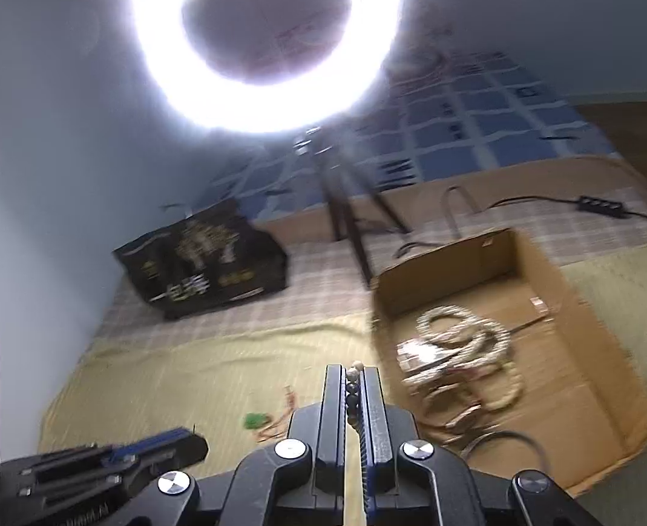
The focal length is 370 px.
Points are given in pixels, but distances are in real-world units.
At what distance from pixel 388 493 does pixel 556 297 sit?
309 mm

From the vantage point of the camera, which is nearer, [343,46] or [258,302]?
[343,46]

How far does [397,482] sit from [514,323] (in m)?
0.313

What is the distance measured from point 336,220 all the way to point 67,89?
2.201 feet

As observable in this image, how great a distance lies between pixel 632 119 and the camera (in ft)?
3.657

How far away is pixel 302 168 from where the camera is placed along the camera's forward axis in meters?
0.853

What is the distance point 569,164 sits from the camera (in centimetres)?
49.6

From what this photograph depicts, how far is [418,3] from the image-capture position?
875 millimetres

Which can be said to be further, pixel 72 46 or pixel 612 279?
pixel 72 46

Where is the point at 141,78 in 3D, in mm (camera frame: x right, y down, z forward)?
(-495, -499, 832)

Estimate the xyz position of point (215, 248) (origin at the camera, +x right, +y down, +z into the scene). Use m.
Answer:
(-0.148, -0.020, 0.493)

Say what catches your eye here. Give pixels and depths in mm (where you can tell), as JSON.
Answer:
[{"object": "box", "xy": [602, 342], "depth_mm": 230}, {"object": "ring light", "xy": [266, 14]}, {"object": "pearl bead necklace", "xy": [355, 393]}]

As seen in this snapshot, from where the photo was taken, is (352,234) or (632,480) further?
(352,234)

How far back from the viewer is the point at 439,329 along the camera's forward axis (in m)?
0.361

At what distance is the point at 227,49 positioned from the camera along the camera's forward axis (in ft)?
1.123

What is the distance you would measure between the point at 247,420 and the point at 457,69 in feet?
4.192

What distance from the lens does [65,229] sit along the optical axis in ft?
1.991

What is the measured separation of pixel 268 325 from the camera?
0.474 m
